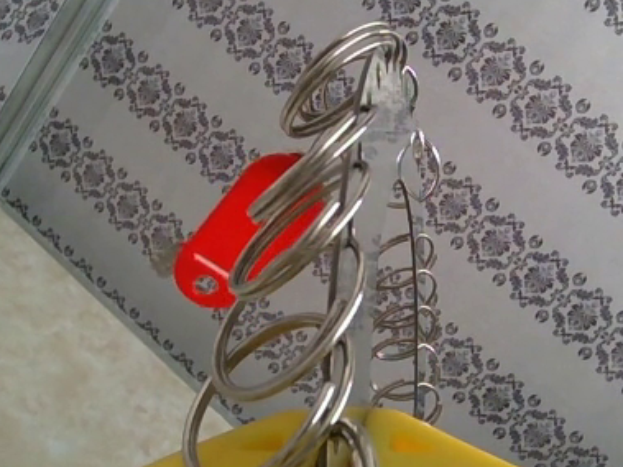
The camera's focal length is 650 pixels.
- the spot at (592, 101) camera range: 24.8 inches
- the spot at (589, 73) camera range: 24.6 inches
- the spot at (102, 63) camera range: 30.8 inches
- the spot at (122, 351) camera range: 28.3 inches
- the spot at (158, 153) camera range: 31.0 inches
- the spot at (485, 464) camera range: 2.9 inches
